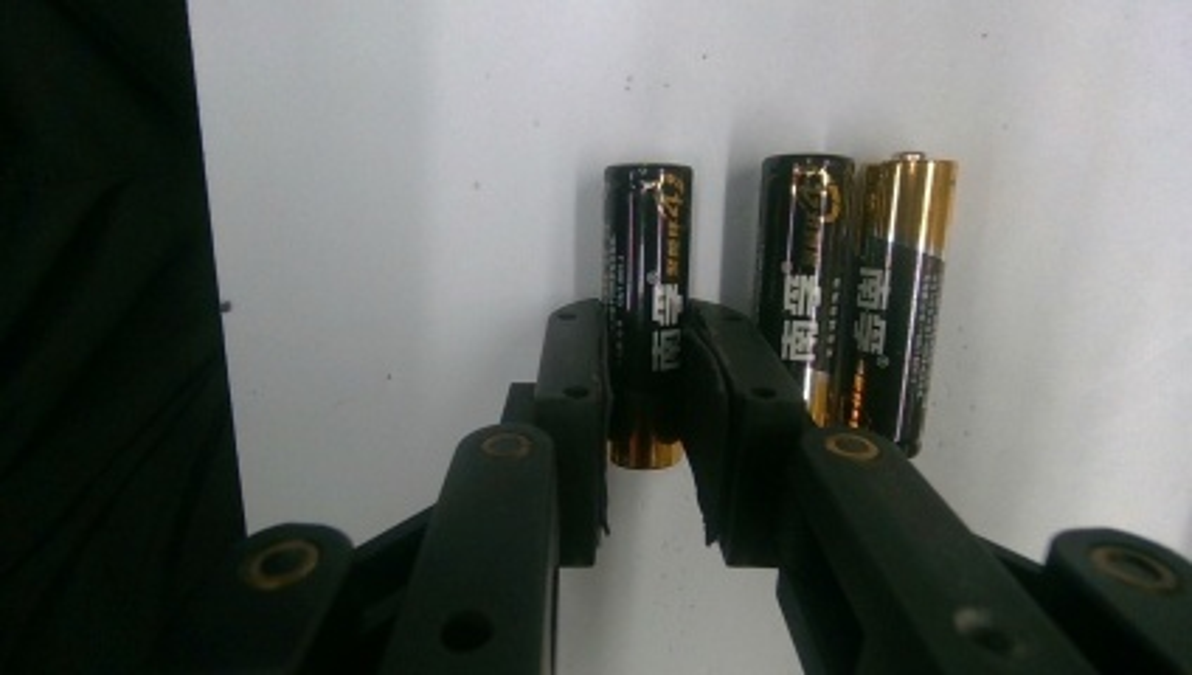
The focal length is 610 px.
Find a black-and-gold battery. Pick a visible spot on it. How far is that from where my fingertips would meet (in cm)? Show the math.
Where the fingertips would meet: at (643, 372), depth ≈ 11.2 cm
Black-and-gold battery: at (805, 251), depth ≈ 9.4 cm
Forward = object depth - fingertip depth = 9.4 - 11.2 = -1.8 cm
Right of the fingertips ≈ 2.3 cm
Down from the fingertips ≈ -2.0 cm
Total distance = sqrt(forward^2 + right^2 + down^2) = sqrt((-1.8)^2 + 2.3^2 + (-2.0)^2) = 3.5 cm
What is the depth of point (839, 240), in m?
0.094
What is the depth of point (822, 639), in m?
0.065
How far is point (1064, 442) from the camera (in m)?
0.117
